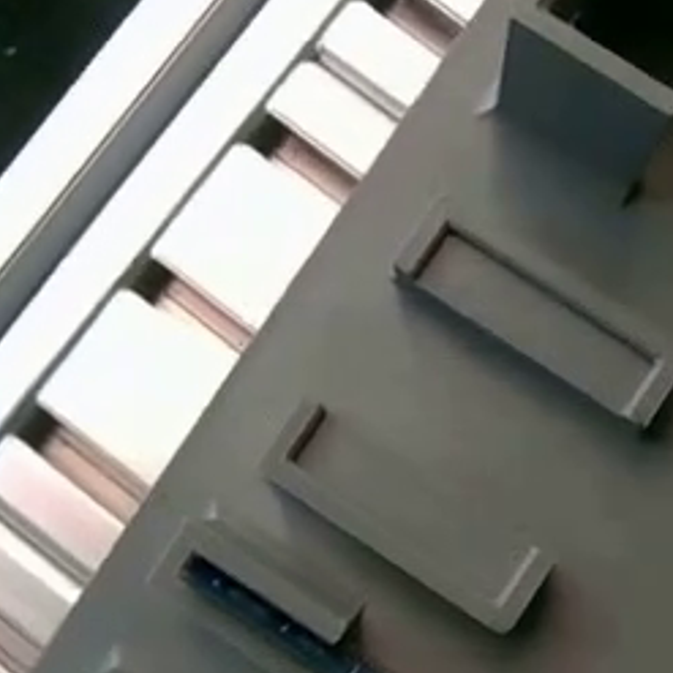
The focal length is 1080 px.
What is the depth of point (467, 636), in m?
0.21
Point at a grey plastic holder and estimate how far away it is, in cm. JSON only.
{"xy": [510, 292], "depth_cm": 20.7}
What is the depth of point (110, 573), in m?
0.22
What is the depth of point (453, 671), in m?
0.21
